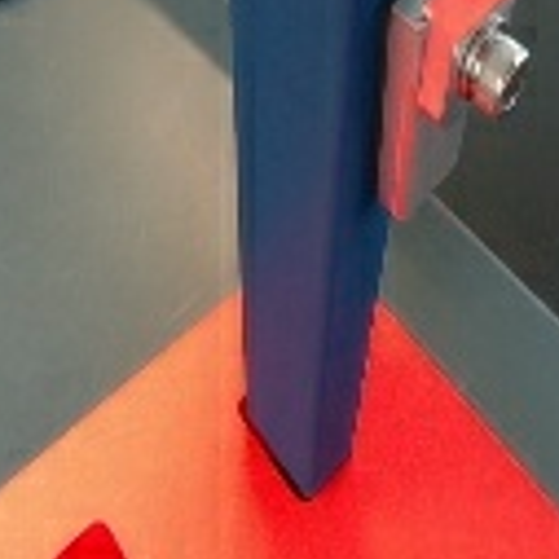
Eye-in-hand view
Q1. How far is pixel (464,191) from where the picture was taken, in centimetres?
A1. I'd say 33.1 centimetres.

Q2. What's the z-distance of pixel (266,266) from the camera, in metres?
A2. I'd estimate 0.173 metres.

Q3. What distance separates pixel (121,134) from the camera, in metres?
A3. Around 0.363 metres.

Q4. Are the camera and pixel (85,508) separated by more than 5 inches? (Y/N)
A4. Y

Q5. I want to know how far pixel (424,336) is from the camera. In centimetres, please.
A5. It's roughly 30.6 centimetres from the lens.

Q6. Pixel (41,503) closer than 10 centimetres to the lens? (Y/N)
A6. N

